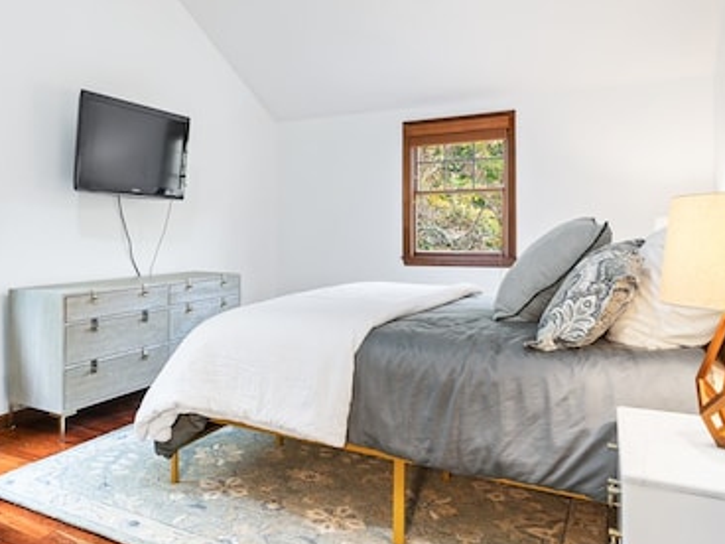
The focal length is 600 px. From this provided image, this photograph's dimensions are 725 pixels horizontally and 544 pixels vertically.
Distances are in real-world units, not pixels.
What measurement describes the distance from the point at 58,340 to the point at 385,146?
314 cm

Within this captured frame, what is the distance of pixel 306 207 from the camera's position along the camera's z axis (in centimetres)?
540

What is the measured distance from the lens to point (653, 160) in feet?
14.0

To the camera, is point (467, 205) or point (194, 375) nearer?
point (194, 375)

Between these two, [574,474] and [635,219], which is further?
[635,219]

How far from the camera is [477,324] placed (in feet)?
7.78

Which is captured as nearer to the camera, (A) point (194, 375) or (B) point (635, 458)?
(B) point (635, 458)

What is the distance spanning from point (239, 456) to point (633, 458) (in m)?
1.81

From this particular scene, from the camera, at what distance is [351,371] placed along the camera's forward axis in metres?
2.08

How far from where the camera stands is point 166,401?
87.8 inches

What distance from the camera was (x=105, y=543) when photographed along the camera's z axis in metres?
1.99

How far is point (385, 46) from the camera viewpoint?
4295 mm

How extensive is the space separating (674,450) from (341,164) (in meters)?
4.10

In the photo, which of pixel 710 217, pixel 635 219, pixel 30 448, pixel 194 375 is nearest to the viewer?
pixel 710 217

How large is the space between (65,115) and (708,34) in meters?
3.86

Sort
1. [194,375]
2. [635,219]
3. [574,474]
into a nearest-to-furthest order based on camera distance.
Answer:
[574,474] < [194,375] < [635,219]

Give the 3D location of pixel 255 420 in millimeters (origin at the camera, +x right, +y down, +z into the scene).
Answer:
(-397, 534, 2163)

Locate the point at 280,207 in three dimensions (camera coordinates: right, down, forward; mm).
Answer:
(-786, -609, 5541)

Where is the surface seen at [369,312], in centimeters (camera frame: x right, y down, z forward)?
(1, 15, 239)

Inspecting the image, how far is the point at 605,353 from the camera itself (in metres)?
1.94

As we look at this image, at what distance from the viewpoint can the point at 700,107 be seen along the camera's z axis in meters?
4.19

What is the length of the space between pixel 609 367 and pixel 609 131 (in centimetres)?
296

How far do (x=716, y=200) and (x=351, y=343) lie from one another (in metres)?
1.13
